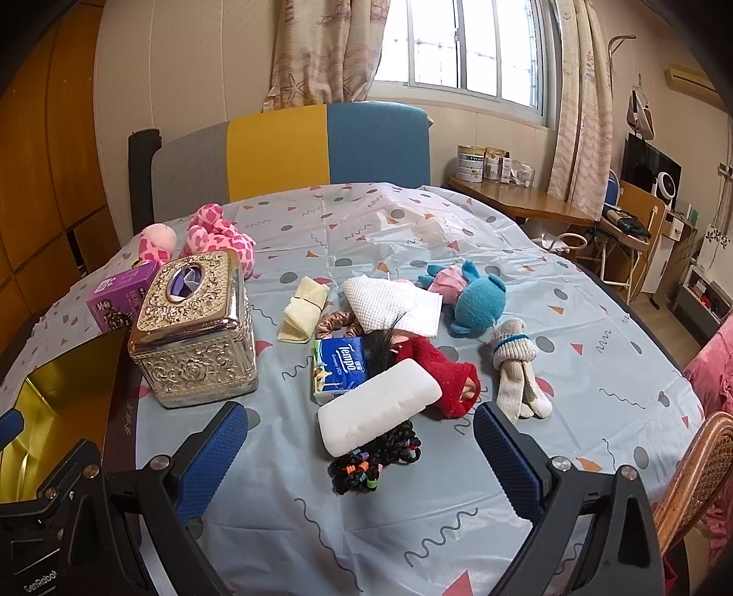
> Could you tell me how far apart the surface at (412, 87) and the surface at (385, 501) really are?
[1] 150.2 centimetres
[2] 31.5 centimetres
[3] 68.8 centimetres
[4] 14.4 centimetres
1
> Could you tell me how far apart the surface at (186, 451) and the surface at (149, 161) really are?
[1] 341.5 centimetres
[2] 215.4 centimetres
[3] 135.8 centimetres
3
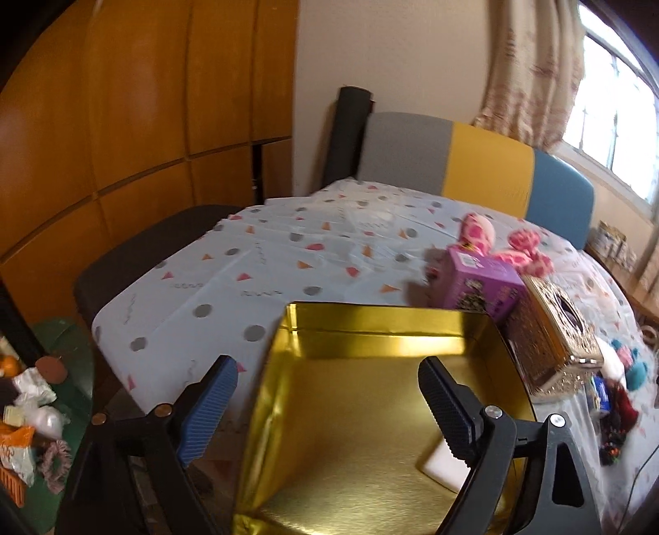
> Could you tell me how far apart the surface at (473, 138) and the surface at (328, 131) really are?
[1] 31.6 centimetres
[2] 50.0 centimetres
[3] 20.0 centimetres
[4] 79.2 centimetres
4
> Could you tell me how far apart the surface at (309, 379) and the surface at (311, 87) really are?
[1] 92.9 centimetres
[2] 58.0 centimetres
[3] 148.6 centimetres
3
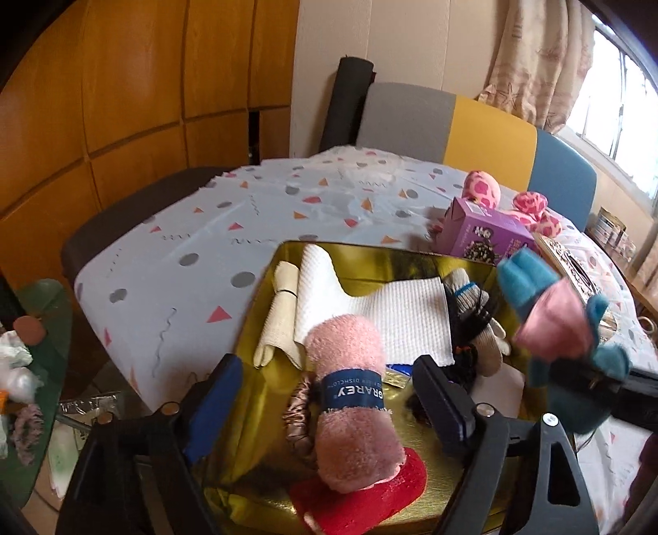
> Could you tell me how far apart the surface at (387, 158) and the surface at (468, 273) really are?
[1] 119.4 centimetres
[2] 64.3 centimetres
2
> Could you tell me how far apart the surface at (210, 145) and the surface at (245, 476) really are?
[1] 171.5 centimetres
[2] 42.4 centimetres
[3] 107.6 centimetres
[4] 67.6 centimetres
3
